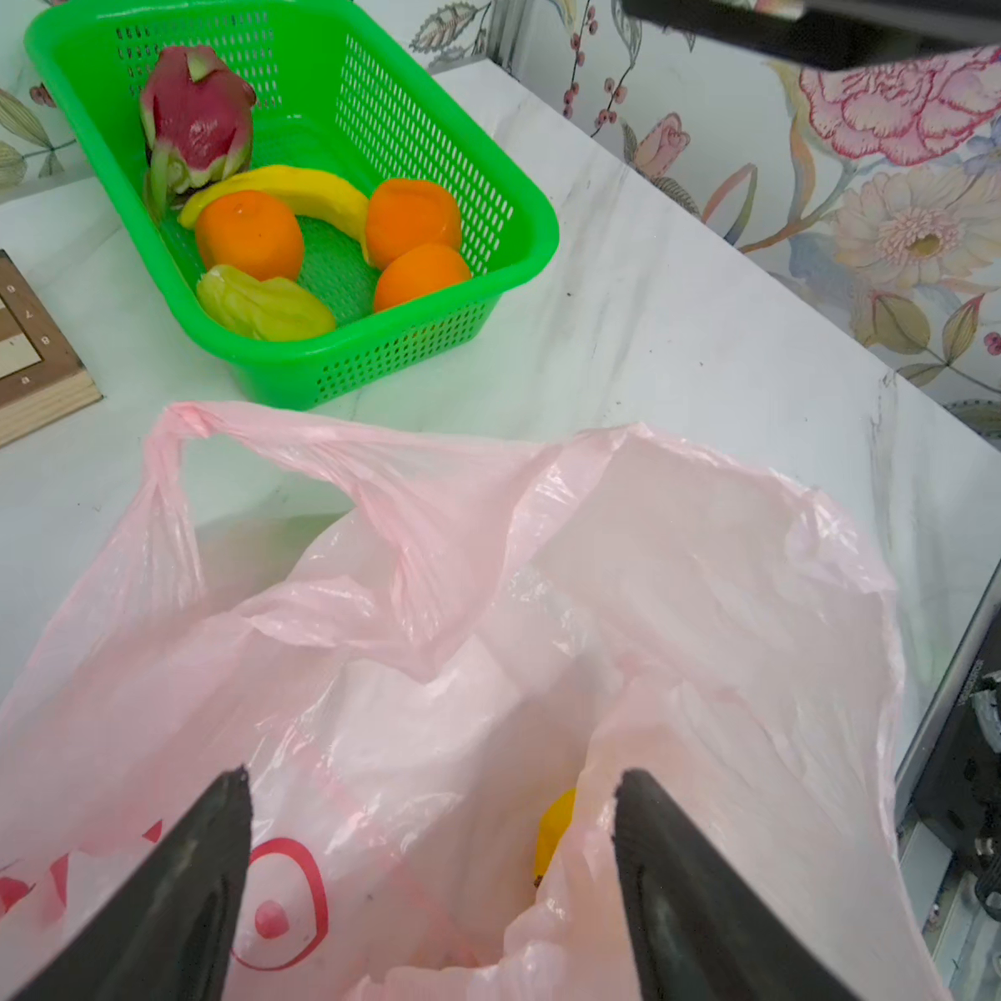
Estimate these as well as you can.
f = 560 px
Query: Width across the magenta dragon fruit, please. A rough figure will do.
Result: Approximately 8 centimeters.
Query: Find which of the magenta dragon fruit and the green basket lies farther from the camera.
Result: The green basket.
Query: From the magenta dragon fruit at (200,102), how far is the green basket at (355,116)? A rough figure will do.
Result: Approximately 15 centimeters.
